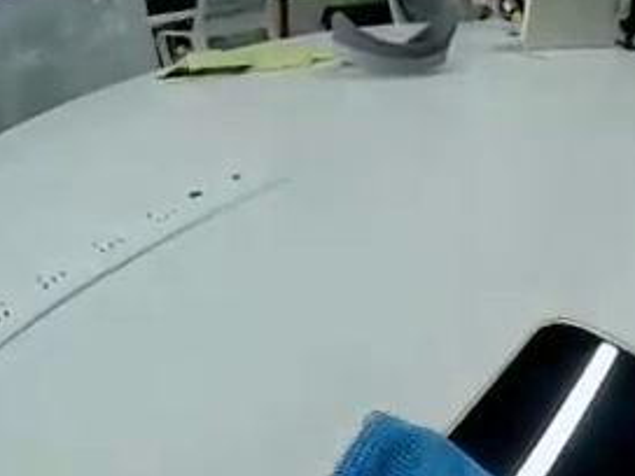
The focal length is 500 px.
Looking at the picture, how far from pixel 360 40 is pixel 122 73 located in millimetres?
517

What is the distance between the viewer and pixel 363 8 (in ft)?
4.562

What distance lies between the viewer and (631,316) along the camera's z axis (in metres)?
0.216

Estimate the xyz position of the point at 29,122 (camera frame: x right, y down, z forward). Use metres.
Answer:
(-0.486, -0.227, 0.725)

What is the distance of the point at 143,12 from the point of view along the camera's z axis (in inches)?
36.07

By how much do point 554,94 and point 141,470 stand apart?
0.663m

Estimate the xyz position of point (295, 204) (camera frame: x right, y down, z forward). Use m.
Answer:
(-0.015, -0.023, 0.331)

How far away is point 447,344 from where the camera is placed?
20.7 cm

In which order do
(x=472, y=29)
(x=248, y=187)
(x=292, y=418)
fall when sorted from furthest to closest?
(x=472, y=29) > (x=248, y=187) > (x=292, y=418)

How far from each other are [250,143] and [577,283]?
0.995 feet

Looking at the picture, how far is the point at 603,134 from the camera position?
1.563 ft

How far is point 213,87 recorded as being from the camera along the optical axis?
67.4 cm

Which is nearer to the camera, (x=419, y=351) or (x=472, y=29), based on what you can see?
(x=419, y=351)

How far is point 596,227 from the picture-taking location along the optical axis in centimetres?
29.3

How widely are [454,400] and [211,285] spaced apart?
14.0cm

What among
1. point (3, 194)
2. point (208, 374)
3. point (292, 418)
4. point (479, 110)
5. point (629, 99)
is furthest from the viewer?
point (629, 99)

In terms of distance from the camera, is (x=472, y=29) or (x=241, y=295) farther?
(x=472, y=29)

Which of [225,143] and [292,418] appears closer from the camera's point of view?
[292,418]

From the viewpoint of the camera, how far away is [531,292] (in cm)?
23.6

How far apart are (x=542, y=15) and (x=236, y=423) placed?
106.6 centimetres

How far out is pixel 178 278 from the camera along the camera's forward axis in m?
0.268

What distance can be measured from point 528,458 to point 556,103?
541mm

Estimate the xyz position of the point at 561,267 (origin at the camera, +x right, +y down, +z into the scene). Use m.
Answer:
(0.136, 0.011, 0.255)
